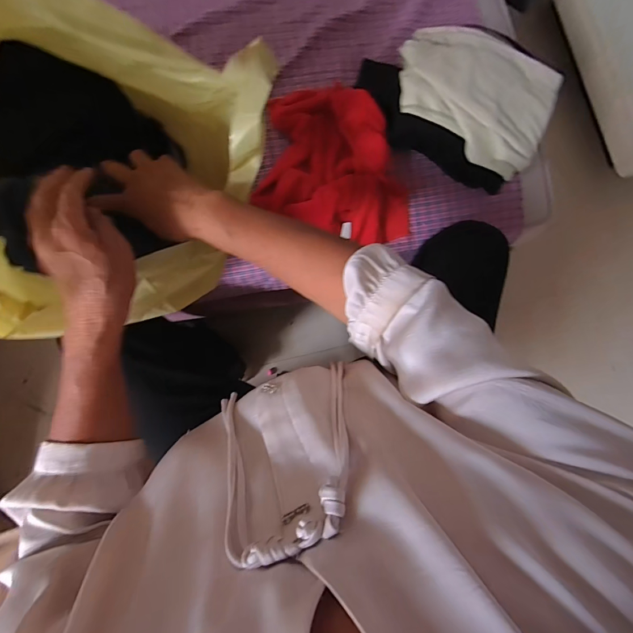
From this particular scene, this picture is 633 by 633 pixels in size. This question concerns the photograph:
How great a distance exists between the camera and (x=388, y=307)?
0.278 metres

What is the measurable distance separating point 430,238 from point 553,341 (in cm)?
93.5

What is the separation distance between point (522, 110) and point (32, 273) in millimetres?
644

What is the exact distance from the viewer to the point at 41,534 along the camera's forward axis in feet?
0.920

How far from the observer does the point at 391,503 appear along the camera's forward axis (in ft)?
0.573

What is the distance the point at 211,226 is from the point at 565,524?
333mm

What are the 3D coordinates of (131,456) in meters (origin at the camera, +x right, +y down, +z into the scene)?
(-0.172, 0.130, 0.321)

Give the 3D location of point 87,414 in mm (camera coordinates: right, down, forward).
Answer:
(-198, 85, 296)

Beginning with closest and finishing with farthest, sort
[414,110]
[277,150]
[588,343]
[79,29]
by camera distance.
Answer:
[79,29], [414,110], [277,150], [588,343]

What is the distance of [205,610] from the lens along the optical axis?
163mm

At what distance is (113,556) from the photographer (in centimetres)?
22.1

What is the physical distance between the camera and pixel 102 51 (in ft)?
1.002

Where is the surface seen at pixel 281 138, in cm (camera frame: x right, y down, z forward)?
(-5.7, -28.8, 55.5)

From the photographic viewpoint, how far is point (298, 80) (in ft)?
1.856

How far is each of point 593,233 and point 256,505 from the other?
4.504 feet

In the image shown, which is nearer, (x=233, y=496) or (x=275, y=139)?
(x=233, y=496)

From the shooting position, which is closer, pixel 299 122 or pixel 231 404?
pixel 231 404

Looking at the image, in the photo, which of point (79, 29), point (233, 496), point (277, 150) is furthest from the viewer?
point (277, 150)

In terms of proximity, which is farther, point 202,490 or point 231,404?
point 231,404

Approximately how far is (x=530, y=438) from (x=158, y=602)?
8.50 inches

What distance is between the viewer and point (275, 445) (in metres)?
0.254

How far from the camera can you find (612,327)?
1134 millimetres

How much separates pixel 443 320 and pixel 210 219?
232 mm
